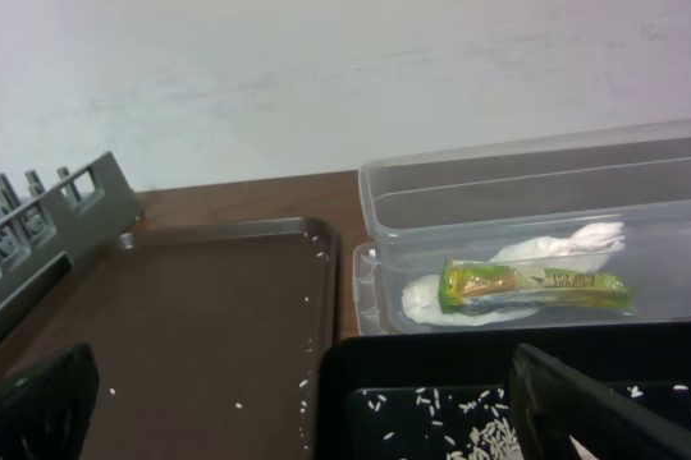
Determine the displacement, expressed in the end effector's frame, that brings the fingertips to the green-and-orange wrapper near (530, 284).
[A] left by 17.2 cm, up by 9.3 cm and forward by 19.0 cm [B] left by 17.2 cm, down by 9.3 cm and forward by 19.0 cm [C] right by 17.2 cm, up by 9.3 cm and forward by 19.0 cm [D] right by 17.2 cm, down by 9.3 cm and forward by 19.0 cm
[D]
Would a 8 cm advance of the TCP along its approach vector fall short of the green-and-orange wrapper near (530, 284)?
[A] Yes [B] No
[A]
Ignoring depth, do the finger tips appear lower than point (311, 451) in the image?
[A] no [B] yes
[A]
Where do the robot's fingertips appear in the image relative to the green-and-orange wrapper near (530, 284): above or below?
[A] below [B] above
[A]
